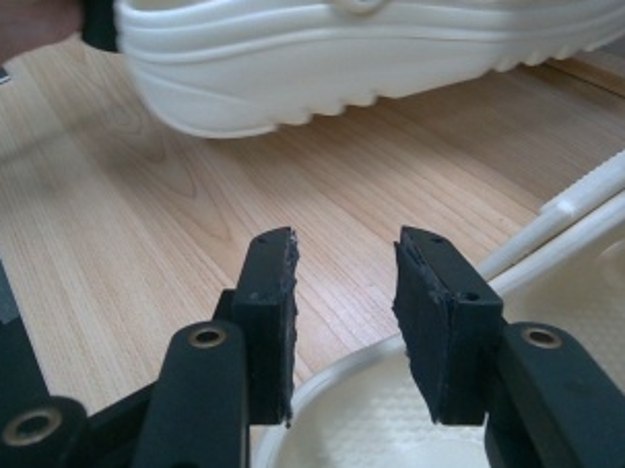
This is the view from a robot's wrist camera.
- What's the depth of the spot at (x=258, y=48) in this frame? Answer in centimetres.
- 17.6 centimetres
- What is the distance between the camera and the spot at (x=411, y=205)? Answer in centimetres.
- 22.7 centimetres
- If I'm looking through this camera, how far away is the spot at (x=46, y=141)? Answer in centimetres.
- 29.7 centimetres
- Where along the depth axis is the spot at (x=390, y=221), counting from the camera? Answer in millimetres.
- 222 millimetres
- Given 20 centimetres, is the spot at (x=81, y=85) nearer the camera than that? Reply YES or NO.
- NO
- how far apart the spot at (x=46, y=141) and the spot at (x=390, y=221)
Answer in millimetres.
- 236 millimetres
